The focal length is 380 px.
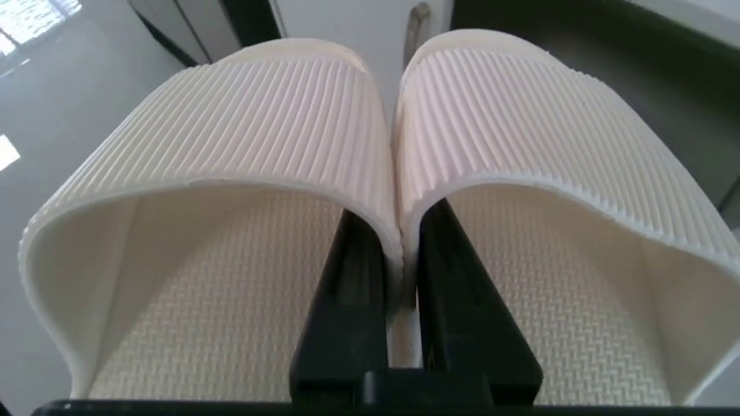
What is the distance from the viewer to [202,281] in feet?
0.521

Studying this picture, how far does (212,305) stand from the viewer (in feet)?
0.502

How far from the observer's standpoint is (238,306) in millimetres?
148

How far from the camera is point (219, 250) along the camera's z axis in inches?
6.25

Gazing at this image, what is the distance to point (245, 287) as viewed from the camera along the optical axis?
0.494 ft

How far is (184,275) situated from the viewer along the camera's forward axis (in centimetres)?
16.1

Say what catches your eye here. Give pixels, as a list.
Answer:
- cream slippers (266, 162)
